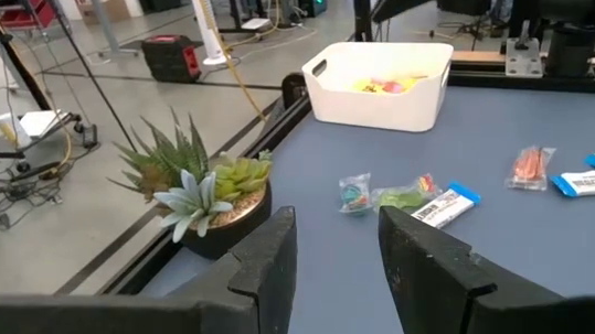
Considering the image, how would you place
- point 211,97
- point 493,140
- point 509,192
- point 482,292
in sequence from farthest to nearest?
1. point 211,97
2. point 493,140
3. point 509,192
4. point 482,292

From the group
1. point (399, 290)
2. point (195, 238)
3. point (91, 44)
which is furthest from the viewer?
point (91, 44)

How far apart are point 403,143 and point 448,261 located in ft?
1.339

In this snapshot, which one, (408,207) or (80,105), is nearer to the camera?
(408,207)

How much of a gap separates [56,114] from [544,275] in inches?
118.41

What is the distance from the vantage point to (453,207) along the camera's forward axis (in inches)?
13.23

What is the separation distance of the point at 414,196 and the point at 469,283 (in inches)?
12.32

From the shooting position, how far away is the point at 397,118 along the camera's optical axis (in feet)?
1.556

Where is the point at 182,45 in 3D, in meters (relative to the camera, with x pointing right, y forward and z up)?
(-0.999, 3.135, 1.059)

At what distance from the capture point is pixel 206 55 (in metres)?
3.740

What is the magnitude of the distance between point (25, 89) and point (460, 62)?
11.594 ft

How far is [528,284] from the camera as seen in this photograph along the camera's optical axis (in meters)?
0.061

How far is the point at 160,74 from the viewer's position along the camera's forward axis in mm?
3401

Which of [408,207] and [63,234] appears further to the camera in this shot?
[63,234]

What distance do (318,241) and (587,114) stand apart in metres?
0.401

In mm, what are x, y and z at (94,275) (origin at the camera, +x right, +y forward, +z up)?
(-852, 1514, -454)

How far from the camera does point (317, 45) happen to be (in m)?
3.637

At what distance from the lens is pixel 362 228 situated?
13.69 inches

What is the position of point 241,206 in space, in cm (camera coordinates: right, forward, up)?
(-4.8, 30.7, -3.4)

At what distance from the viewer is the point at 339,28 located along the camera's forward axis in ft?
13.301

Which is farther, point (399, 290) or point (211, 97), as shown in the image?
point (211, 97)

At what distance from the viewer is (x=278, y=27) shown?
4.443 m

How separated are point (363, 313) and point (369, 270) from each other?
42 millimetres
